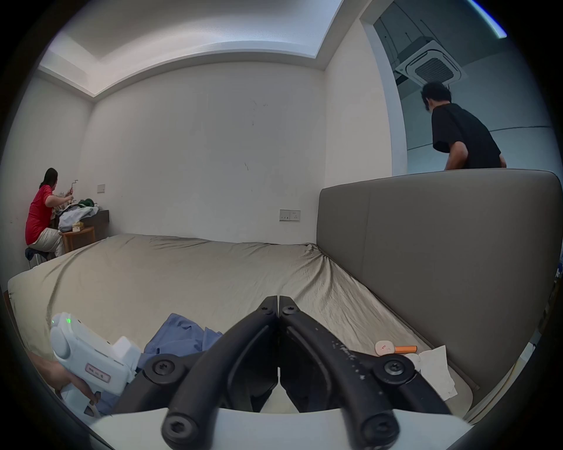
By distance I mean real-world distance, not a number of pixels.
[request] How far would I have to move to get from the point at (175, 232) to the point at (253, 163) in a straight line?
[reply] Approximately 929 millimetres
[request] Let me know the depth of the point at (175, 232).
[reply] Approximately 1320 millimetres
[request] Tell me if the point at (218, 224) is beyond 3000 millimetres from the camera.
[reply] No
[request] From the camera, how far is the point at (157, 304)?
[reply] Approximately 433 millimetres
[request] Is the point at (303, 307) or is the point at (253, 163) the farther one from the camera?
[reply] The point at (253, 163)
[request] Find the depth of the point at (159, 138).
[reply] Approximately 1166 millimetres
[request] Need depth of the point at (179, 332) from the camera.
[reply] Approximately 346 millimetres
